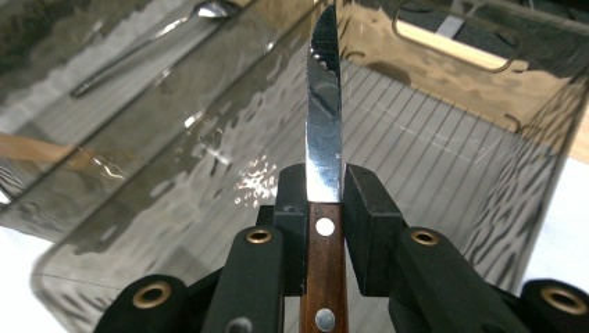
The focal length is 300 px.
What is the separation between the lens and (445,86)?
9.17 inches

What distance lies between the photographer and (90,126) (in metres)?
0.250

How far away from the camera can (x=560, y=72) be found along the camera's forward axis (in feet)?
0.597

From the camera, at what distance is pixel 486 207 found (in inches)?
7.35

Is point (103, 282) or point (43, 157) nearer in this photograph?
point (103, 282)

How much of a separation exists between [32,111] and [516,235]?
36.1cm

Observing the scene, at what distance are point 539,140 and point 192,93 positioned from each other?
0.205m

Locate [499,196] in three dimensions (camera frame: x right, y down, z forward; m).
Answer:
(0.121, 0.018, 0.177)

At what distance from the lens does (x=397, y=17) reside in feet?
0.728

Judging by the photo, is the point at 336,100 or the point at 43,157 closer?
the point at 336,100

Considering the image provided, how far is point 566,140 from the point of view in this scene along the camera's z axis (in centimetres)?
13.5

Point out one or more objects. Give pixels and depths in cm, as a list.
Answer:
- knife (322, 139): 10.3 cm

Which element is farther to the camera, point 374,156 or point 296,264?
point 374,156

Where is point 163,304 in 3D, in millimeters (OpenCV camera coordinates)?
(-24, 25, 54)

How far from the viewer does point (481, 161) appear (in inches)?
8.21

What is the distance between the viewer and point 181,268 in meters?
0.189

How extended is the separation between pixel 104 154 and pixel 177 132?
0.156 feet

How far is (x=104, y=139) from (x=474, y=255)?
203 mm
